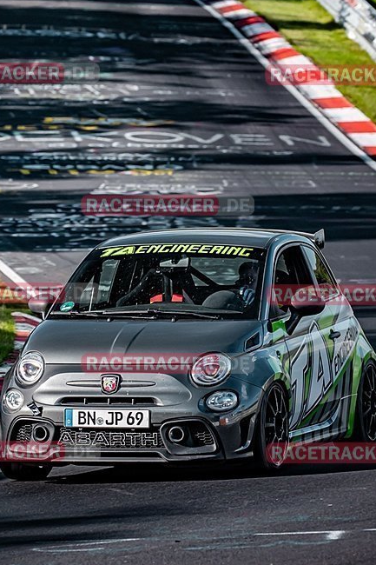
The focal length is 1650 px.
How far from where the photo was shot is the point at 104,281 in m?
11.3

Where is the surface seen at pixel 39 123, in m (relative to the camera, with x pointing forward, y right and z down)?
(28.40, -2.57, -2.74)

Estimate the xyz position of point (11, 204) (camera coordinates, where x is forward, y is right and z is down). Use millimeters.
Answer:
(22803, -2444, -1077)

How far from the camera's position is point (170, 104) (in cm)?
2945

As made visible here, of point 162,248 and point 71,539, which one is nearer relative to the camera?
point 71,539

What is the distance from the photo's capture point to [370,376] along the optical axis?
1146 cm

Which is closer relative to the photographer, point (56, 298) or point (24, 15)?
point (56, 298)

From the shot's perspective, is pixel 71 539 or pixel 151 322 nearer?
pixel 71 539

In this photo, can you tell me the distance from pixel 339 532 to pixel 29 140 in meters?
19.5

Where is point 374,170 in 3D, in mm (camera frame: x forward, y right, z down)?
(24937, 2824, -1688)

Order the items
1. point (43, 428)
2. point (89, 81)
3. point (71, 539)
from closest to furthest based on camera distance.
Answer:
1. point (71, 539)
2. point (43, 428)
3. point (89, 81)

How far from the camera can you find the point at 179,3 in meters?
38.7

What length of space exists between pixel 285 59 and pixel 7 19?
7.35 m

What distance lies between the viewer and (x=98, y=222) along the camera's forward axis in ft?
70.4

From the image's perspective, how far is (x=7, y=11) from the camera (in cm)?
3747

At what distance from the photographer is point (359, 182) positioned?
79.0ft

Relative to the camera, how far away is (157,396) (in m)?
9.64

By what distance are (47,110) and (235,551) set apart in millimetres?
22173

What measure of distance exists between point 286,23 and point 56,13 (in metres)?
5.42

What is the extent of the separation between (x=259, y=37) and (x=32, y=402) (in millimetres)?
25625

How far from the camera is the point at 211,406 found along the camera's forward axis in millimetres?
9573

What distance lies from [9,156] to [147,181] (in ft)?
9.75

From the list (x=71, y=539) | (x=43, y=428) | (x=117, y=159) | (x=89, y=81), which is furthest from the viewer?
(x=89, y=81)
